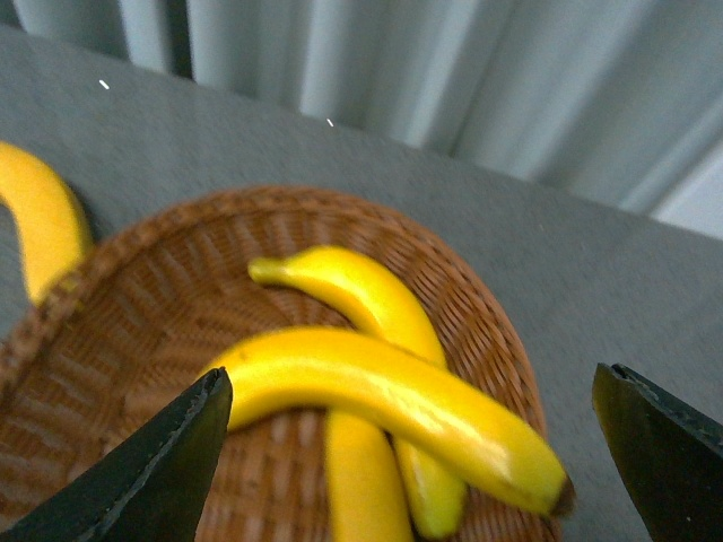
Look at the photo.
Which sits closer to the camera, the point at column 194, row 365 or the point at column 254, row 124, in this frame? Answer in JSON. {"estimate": "point at column 194, row 365"}
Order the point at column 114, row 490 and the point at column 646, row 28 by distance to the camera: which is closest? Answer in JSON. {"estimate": "point at column 114, row 490"}
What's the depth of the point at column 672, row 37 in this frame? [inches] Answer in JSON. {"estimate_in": 15.4}
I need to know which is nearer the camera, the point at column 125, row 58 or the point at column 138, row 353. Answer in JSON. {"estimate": "point at column 138, row 353"}
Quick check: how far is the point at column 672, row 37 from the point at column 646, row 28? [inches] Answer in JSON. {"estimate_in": 1.2}
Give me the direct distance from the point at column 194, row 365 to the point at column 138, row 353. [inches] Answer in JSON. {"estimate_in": 1.2}
